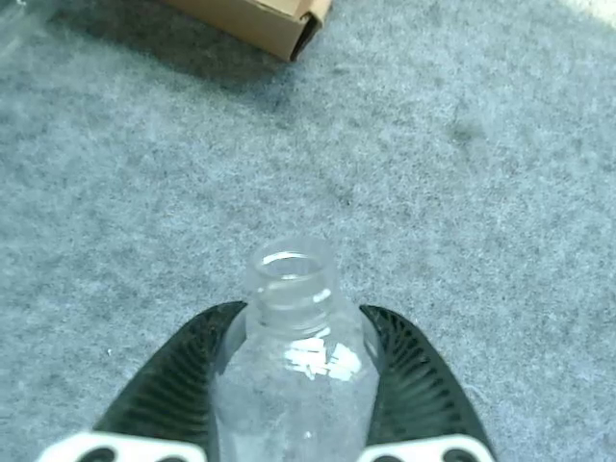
Quick one: depth of the spot at <477, 407>?
=> About 0.205 m
Quick one: depth of the spot at <173, 134>?
=> About 0.173 m
Quick one: depth of the spot at <411, 244>?
=> About 0.196 m
Quick one: depth of the spot at <522, 400>?
=> About 0.210 m
Quick one: depth of the spot at <125, 192>?
=> About 0.170 m
